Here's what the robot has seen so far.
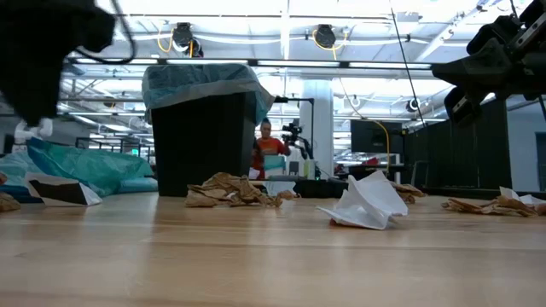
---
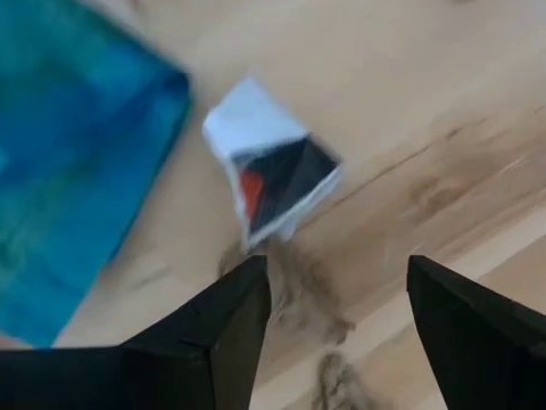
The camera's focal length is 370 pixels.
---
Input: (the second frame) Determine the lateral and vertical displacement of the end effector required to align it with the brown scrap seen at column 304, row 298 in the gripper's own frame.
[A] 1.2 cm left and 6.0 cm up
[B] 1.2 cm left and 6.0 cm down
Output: B
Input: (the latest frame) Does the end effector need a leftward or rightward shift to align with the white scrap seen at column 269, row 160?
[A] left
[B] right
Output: A
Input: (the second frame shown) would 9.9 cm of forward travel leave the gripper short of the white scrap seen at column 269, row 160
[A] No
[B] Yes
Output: A
